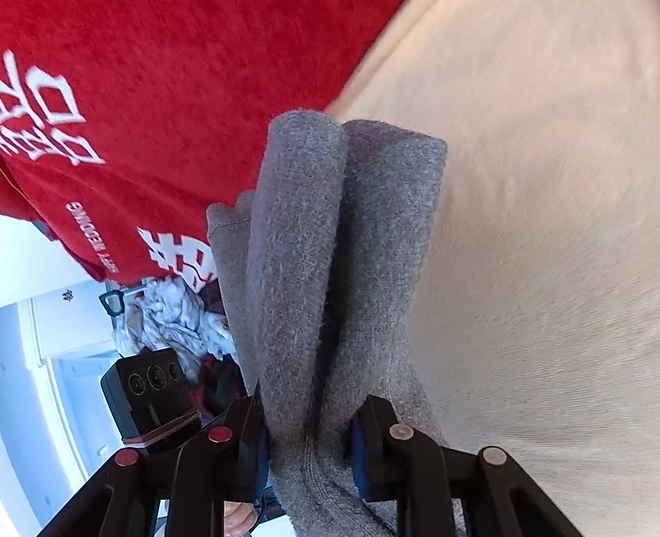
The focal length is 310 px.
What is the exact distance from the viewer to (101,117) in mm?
256

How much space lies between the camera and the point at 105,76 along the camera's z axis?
20.3cm

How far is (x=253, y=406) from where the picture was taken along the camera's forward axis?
0.301 ft

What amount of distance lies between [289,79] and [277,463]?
0.982 feet

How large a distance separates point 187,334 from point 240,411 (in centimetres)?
92.0

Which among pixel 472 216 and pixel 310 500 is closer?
pixel 310 500

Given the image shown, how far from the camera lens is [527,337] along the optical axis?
0.513 feet

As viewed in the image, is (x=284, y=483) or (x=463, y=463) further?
(x=284, y=483)

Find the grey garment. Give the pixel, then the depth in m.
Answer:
(341, 253), 0.093 m

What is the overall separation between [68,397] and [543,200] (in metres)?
4.335

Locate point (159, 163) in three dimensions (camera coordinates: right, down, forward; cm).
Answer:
(-22.7, -14.6, 36.6)

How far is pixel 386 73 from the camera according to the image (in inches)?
9.27

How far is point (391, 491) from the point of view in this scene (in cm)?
6.4

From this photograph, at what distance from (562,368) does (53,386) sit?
407.8 cm

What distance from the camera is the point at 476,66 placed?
156mm

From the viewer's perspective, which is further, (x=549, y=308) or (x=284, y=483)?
(x=549, y=308)

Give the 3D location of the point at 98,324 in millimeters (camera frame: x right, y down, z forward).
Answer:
(-2513, 566, 2716)

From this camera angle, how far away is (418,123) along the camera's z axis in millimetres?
218

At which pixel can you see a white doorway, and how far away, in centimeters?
(76, 395), 267.1 centimeters
